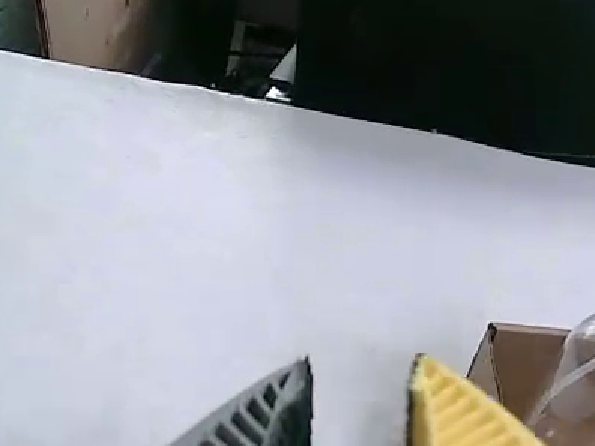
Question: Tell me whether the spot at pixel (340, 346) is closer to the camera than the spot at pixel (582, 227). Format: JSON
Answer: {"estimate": true}

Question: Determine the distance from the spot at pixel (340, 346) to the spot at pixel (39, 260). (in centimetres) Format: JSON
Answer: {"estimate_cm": 13.8}

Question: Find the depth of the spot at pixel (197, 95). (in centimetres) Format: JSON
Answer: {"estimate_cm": 44.5}

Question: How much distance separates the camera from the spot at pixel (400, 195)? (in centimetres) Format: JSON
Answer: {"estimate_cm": 39.2}

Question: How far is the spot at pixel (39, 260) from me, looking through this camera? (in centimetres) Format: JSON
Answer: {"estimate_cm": 31.3}

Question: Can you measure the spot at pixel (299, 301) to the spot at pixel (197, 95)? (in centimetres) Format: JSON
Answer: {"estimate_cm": 18.7}

